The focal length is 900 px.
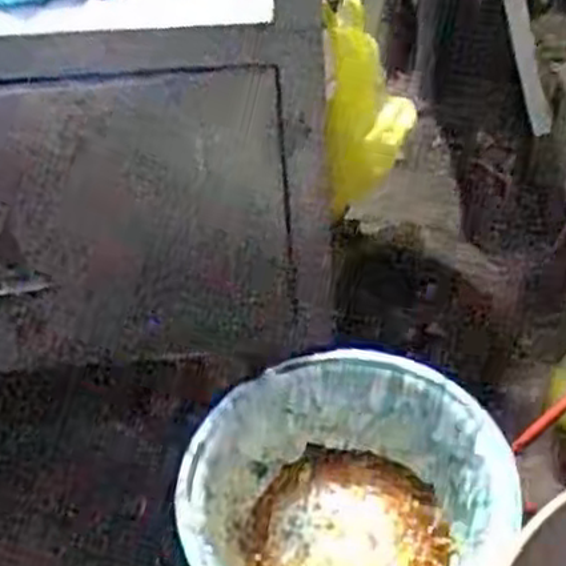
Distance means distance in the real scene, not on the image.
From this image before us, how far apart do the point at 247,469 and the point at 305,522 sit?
10.5 cm

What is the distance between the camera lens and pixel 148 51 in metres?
1.11

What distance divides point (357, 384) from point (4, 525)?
515mm

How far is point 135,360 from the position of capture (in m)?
1.47

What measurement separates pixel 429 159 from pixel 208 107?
1.29m

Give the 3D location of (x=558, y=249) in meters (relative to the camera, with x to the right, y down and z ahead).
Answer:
(0.582, -0.070, 1.868)

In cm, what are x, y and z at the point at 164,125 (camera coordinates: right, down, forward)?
(-15.7, -20.9, 119.1)

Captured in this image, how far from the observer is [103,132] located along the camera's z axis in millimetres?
1210

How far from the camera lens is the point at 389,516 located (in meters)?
1.22

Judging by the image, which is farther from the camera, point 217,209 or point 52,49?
point 217,209

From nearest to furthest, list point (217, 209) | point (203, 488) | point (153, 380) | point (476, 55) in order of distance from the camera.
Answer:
point (203, 488)
point (217, 209)
point (153, 380)
point (476, 55)

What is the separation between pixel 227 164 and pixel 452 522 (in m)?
0.56

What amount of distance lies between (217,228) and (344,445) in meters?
0.35

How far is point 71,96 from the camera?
3.862 ft

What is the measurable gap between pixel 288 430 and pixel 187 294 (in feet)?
0.87

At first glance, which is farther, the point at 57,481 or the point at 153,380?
the point at 153,380

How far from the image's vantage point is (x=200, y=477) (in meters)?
1.14

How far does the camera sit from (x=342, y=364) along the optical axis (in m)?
1.24

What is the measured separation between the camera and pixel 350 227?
5.670ft

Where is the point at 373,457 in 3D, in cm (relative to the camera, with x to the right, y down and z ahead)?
(12.7, 24.1, 126.4)

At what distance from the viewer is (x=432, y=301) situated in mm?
1726

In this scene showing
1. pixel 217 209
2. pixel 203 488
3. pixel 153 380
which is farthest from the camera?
pixel 153 380
